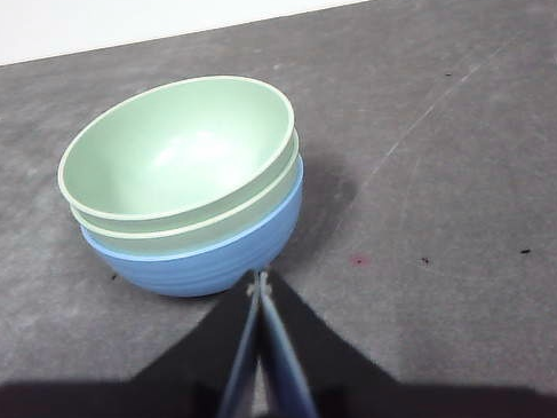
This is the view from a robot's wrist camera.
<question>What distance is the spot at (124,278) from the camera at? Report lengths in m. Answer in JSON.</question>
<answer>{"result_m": 0.335}</answer>
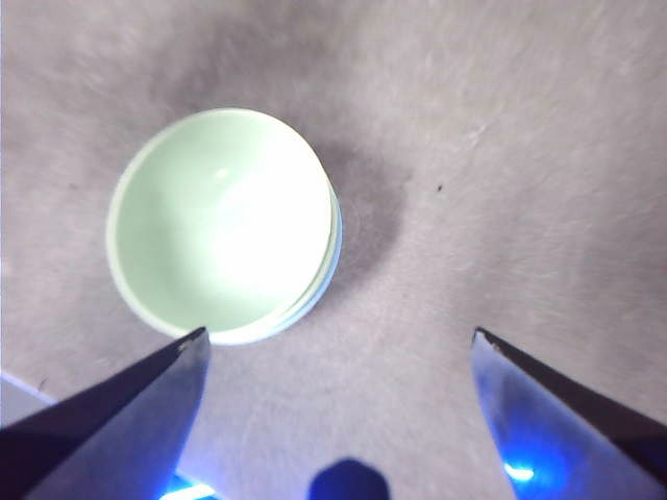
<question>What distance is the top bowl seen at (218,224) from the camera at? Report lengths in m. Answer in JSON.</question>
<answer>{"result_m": 0.349}</answer>
